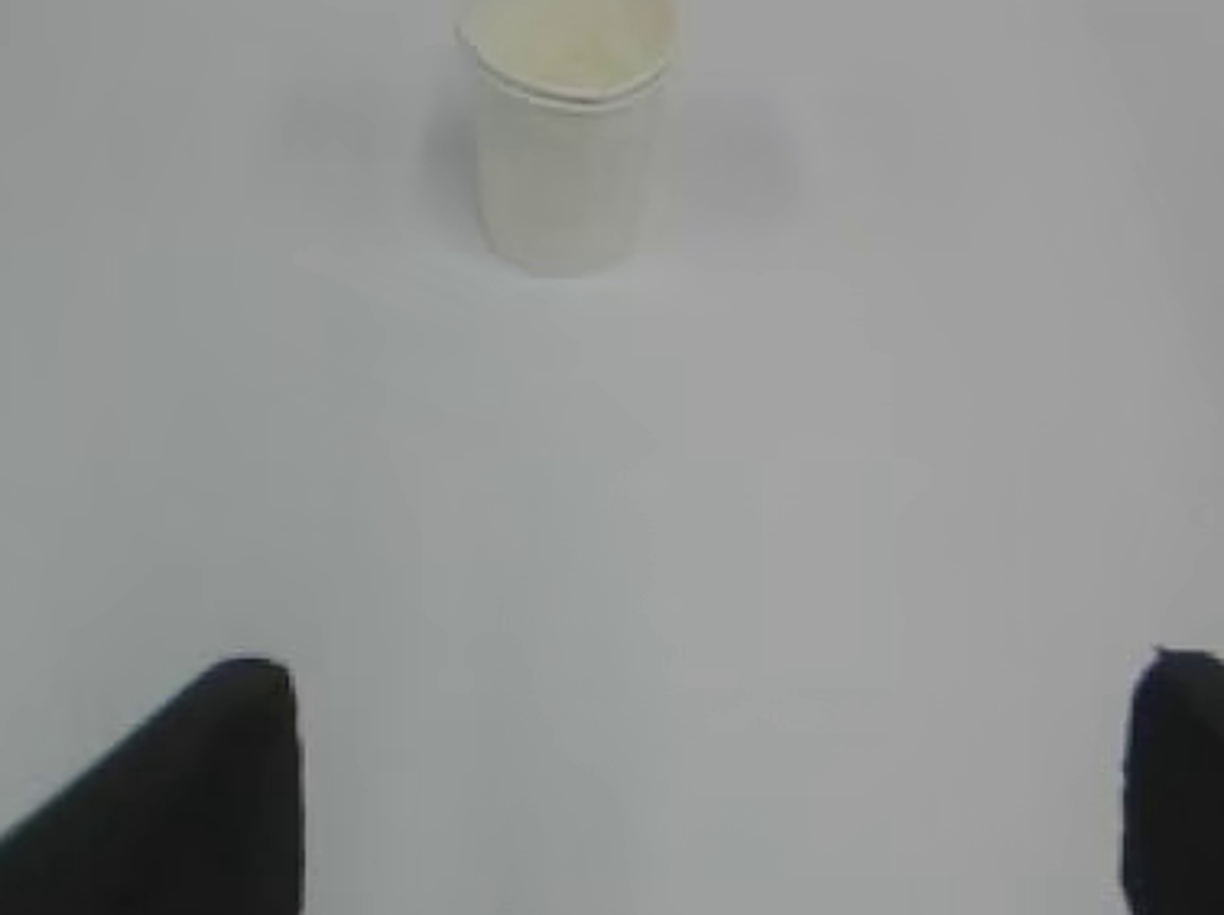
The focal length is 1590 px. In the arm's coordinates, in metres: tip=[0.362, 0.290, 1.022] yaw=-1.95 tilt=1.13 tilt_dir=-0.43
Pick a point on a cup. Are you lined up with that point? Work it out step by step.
Cup: pixel (566, 34)
Where the gripper would land if it went straight down: below the picture
Offset right in the picture: about -0.020 m
Offset up in the picture: about 0.373 m
Picture right, in the arm's axes = (cos(yaw), sin(yaw)) = (cos(-1.95), sin(-1.95)) = (-0.370, -0.929)
Picture up, in the arm's axes = (-sin(yaw), cos(yaw)) = (0.929, -0.370)
Move = offset right * picture right + offset up * picture up = -0.020 * (-0.370, -0.929) + 0.373 * (0.929, -0.370) = (0.354, -0.119) m
Goal = tip + move = (0.362, 0.290) + (0.354, -0.119) = (0.716, 0.171) m
Length of the move = sqrt(0.354^2 + (-0.119)^2) = 0.373 m
Lined up (within 0.02 m)? 0.373 >= 0.02, so no
